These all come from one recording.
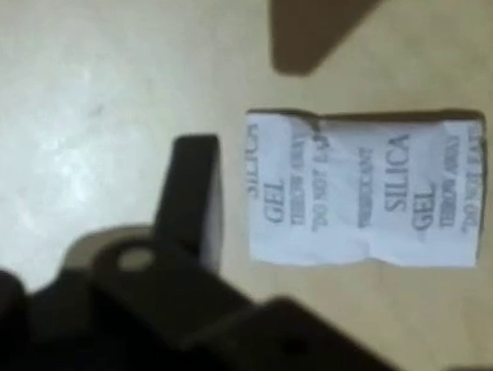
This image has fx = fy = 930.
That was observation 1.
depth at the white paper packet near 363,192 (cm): 19
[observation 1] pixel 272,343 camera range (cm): 9
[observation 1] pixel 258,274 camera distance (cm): 21
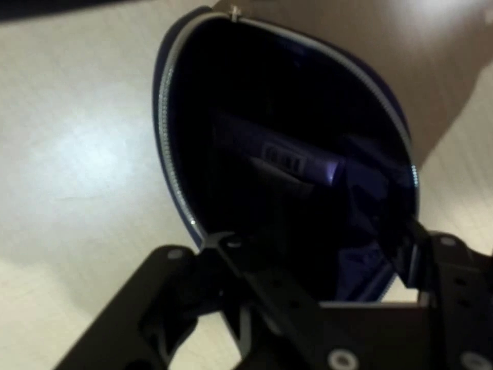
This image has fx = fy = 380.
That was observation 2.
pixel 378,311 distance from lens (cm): 9
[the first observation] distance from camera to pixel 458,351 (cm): 21
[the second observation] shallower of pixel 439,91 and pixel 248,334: pixel 248,334
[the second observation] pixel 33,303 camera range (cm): 34
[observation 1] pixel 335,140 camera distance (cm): 19
